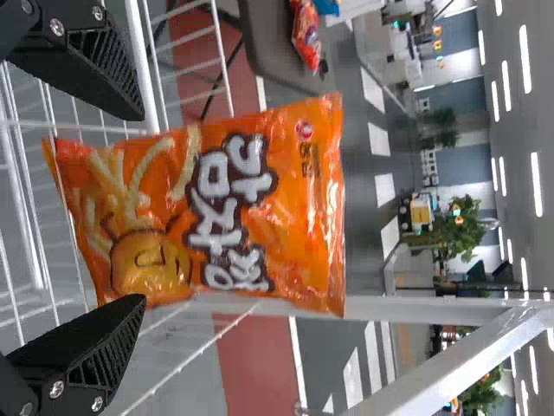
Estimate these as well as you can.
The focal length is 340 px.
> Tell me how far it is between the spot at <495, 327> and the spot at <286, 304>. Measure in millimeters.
That's roughly 151 mm.
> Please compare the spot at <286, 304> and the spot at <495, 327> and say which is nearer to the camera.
The spot at <495, 327> is closer.
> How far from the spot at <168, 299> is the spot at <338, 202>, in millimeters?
About 156 mm apart.
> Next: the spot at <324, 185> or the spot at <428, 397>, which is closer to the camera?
It's the spot at <428, 397>.
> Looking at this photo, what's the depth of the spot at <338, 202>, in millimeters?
Its depth is about 266 mm.
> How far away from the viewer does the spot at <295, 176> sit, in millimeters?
Somewhere near 249 mm.
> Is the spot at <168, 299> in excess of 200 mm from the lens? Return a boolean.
True
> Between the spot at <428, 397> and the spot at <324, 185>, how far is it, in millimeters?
Straight line: 148 mm.
